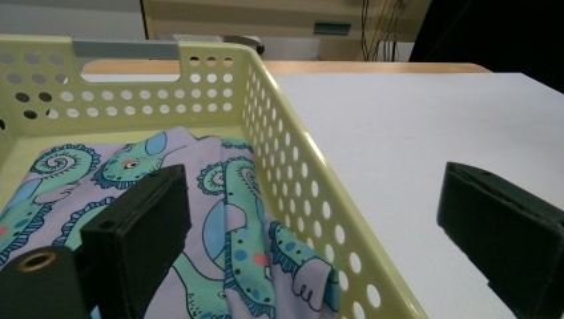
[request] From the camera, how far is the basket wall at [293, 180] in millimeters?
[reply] 185
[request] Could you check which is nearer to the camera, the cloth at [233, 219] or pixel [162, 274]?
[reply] pixel [162, 274]
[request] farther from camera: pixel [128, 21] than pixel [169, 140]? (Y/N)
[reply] Y
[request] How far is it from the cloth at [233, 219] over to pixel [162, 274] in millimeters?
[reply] 97
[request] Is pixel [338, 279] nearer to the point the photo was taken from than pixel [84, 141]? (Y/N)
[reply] Y
